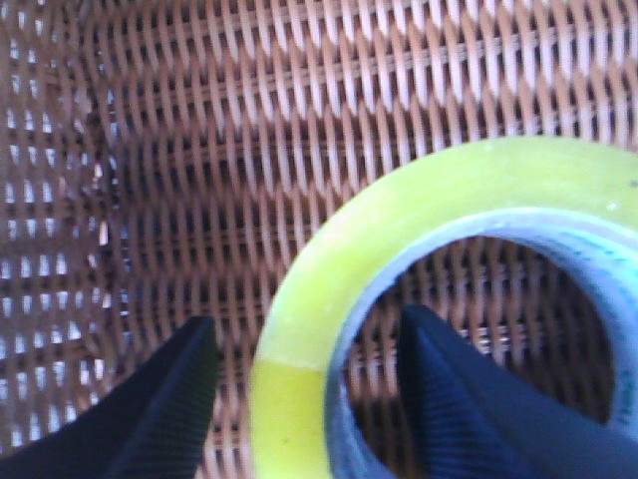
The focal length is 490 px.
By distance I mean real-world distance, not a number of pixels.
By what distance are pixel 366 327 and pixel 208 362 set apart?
0.214 ft

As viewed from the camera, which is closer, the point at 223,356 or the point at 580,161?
the point at 580,161

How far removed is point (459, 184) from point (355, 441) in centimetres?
7.8

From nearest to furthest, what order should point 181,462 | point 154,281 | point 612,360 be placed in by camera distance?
point 181,462, point 612,360, point 154,281

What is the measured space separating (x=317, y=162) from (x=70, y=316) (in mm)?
93

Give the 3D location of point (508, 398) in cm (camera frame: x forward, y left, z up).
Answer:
(7.2, -2.8, -2.6)

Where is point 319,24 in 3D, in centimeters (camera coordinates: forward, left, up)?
(16.6, 0.0, 6.5)

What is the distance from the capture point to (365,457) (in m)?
0.133

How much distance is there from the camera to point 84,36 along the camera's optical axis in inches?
7.02

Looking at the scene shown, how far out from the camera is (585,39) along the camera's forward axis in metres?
0.153

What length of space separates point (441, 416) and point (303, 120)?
0.354 ft

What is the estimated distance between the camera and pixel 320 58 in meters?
0.167

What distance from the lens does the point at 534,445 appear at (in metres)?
0.060

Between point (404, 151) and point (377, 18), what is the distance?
46mm

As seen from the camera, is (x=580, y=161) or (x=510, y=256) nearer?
(x=580, y=161)

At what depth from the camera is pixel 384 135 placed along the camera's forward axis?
0.523 ft

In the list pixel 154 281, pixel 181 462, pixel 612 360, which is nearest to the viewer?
pixel 181 462

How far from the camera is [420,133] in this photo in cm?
15.8

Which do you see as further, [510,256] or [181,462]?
[510,256]

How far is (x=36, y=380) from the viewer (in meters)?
0.144

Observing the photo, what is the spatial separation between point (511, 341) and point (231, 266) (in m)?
0.094

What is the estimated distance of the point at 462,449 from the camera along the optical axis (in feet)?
0.253

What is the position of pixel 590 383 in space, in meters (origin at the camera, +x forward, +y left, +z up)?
(0.148, -0.081, -0.050)
